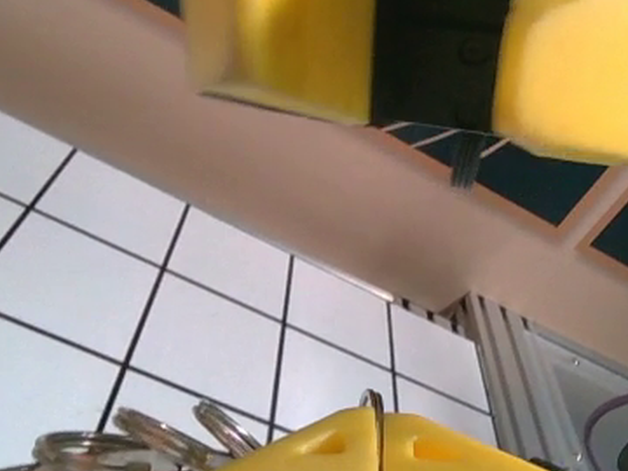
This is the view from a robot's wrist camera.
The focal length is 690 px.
- Depth ordering question: the spot at pixel <290, 30> in front of the spot at pixel <618, 178> relative to the camera? Return a boolean.
- True
- Next, the distance between the spot at pixel <241, 86> and the spot at pixel <290, 30>. In cm, please. Tell me briefly.
- I get 1.2 cm.
- Say the depth of the spot at pixel <241, 86>. In cm, please. Tell me briefly.
- Approximately 9.4 cm.
- Range to the spot at pixel <358, 454>? In cm, please. Tell me briefly.
- The depth is 7.9 cm.
